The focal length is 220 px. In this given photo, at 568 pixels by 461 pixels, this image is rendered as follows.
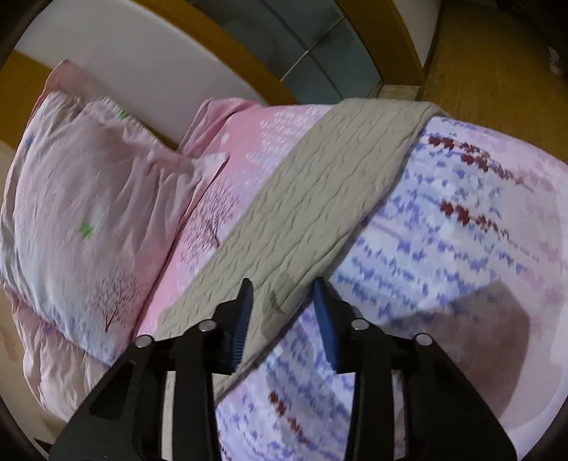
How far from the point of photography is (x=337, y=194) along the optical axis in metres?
0.13

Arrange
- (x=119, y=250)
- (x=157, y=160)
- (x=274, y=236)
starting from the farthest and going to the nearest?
(x=157, y=160), (x=119, y=250), (x=274, y=236)

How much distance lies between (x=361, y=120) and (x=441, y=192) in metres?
0.08

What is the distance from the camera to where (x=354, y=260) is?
0.375 ft

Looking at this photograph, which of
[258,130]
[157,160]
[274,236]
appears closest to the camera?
[274,236]

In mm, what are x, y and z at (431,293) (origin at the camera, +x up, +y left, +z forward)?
(-28, -70, 82)

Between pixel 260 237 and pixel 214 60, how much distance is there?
0.30 meters

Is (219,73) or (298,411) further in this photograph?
(219,73)

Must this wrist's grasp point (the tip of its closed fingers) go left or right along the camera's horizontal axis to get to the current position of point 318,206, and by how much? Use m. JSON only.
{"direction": "right", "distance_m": 0.021}

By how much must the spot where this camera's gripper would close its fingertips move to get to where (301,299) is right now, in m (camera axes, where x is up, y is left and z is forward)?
(-0.001, -0.010, -0.011)

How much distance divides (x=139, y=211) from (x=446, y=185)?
25.4 centimetres

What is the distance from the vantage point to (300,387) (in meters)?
0.10

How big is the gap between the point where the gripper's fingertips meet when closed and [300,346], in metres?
0.04

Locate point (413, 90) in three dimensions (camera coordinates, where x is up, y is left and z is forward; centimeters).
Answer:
(74.6, -68.6, 81.0)

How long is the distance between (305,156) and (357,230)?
0.07m

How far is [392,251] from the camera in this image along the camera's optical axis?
10.2cm

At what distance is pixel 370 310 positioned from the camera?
0.10m

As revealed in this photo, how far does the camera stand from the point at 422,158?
4.14 inches

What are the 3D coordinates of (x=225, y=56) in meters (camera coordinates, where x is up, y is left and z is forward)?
(0.329, 0.106, 0.298)

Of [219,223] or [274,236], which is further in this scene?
[219,223]

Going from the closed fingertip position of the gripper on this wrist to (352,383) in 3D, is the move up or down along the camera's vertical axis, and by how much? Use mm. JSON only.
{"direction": "down", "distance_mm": 40}

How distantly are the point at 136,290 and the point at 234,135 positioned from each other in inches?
8.99

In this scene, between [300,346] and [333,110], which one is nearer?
[300,346]

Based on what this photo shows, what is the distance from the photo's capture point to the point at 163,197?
0.677ft

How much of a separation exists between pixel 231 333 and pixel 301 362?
58mm

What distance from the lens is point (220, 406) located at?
12.9 centimetres

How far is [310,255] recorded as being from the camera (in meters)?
0.12
